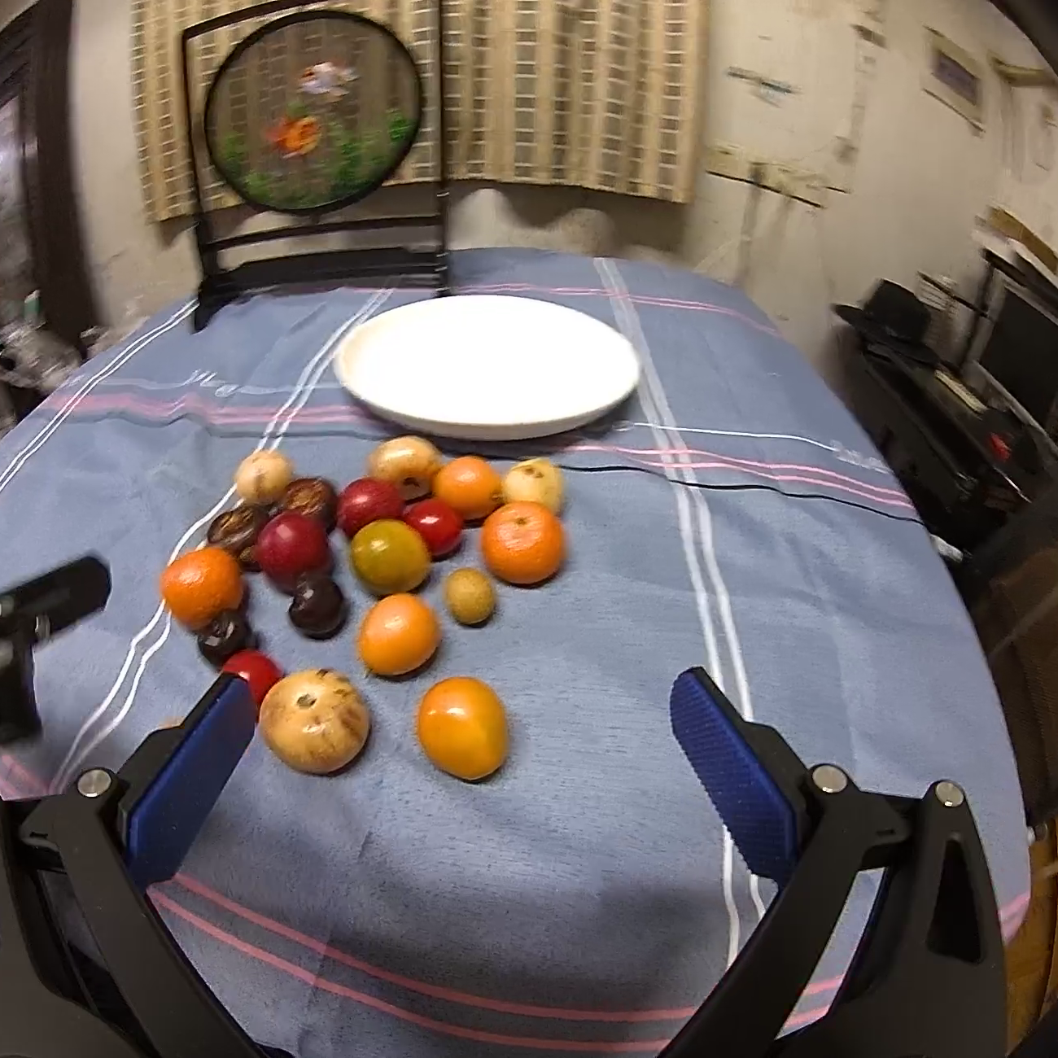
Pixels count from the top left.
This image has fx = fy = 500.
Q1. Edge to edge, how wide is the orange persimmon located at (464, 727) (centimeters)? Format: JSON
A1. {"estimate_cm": 3.7}

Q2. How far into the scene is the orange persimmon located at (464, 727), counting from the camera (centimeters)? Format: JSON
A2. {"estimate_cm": 17.8}

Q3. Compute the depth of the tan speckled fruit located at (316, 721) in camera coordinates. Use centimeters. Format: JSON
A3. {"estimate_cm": 17.9}

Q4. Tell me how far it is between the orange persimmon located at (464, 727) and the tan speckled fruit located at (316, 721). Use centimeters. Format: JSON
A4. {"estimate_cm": 5.8}

